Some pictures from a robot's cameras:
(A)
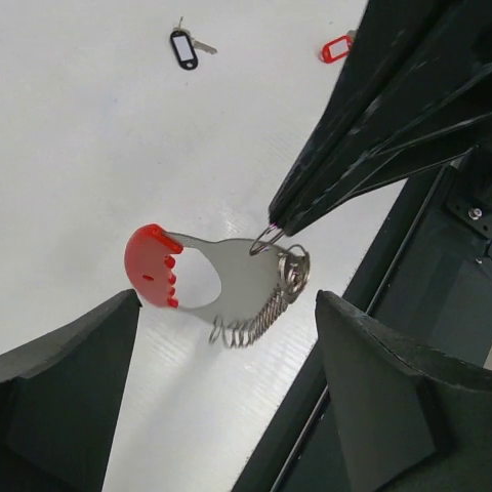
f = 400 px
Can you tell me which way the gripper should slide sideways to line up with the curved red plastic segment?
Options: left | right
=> left
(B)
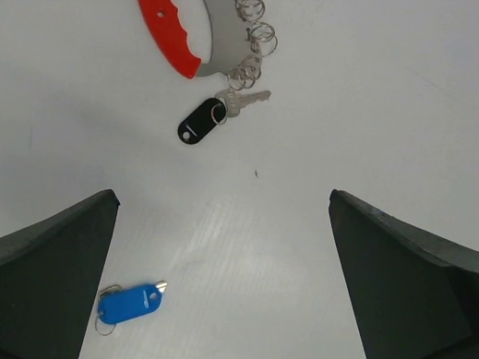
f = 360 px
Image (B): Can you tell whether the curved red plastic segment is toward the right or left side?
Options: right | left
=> left
